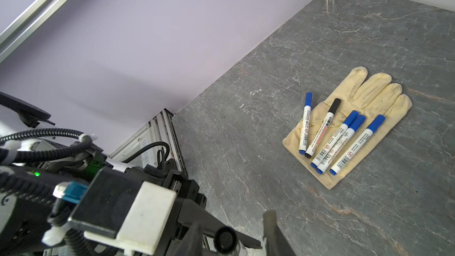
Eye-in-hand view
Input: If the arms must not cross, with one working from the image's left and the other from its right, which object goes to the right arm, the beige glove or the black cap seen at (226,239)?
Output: The beige glove.
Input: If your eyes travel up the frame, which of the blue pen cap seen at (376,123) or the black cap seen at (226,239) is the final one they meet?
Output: The blue pen cap.
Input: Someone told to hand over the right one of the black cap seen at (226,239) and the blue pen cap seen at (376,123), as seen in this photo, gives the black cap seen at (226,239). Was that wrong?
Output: Yes.
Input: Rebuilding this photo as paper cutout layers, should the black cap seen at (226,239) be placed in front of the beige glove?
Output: Yes.
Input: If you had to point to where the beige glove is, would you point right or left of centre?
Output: Right.
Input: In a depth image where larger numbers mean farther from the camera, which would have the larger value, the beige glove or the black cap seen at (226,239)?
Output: The beige glove.
